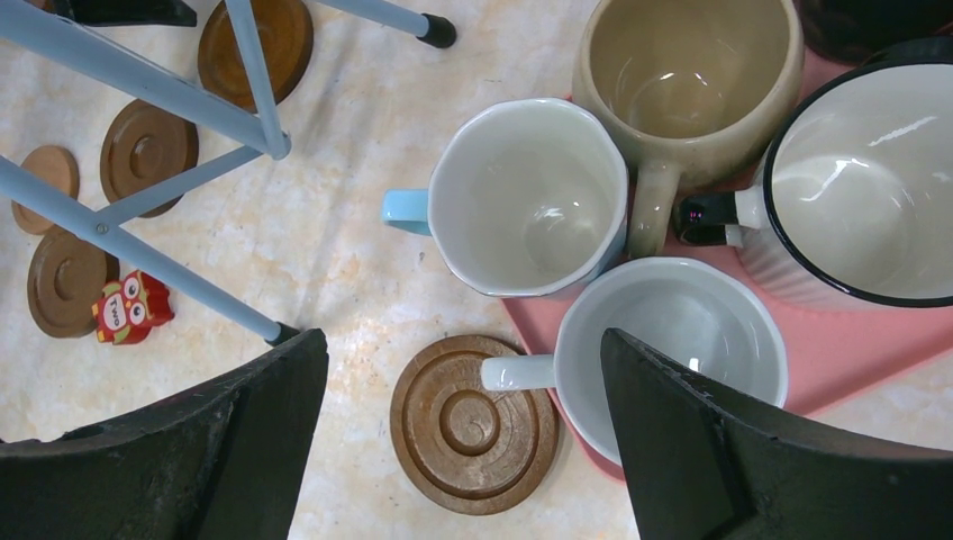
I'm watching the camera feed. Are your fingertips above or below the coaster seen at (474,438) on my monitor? above
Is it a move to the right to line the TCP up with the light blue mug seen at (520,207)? yes
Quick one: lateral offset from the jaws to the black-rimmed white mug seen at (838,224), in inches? right: 7.7 inches
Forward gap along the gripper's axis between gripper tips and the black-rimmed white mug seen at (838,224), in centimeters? 10.3 centimeters
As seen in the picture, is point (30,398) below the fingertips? yes
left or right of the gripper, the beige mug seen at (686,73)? right
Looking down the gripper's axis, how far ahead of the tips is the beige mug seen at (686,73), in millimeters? 178 millimeters
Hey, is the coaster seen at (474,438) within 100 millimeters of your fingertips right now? no
